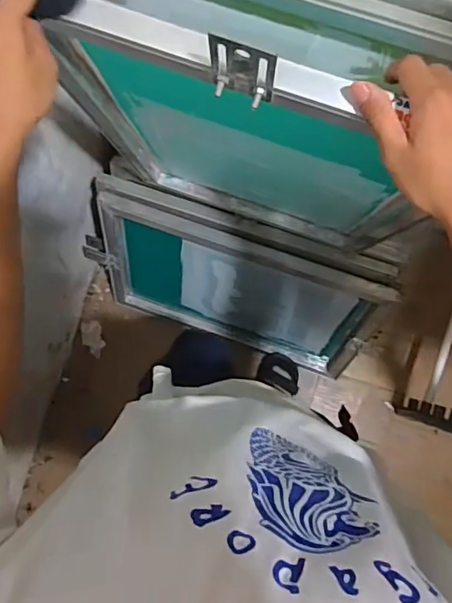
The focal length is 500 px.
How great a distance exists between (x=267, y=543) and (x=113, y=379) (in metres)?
1.307

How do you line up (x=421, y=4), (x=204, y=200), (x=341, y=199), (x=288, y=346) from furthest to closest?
(x=288, y=346)
(x=204, y=200)
(x=341, y=199)
(x=421, y=4)

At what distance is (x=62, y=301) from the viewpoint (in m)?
1.339

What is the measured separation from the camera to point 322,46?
2.300ft

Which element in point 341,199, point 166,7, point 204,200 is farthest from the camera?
point 204,200

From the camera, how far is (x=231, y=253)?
3.725ft

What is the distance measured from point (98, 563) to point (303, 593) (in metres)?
0.105

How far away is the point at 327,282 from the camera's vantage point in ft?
3.610

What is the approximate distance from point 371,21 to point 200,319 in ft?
2.965

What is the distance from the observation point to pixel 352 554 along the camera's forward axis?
0.984 feet

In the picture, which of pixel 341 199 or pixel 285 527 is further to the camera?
pixel 341 199

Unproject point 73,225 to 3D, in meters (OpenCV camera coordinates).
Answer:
(-0.369, -0.184, 1.210)

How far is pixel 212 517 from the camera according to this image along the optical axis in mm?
299

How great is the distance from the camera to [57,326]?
4.448ft

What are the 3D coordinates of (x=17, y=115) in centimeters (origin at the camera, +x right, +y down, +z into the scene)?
(-16.2, -14.4, 38.4)

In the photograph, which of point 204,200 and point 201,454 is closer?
point 201,454

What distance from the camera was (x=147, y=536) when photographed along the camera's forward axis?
0.907 ft

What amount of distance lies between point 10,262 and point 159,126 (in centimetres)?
56.4

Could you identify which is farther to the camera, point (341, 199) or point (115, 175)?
point (115, 175)

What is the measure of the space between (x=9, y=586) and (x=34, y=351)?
1.078 m

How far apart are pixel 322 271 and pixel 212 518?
844mm

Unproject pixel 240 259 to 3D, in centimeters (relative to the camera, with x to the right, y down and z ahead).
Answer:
(3.3, -9.6, 114.2)

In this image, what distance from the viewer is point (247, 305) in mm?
1274
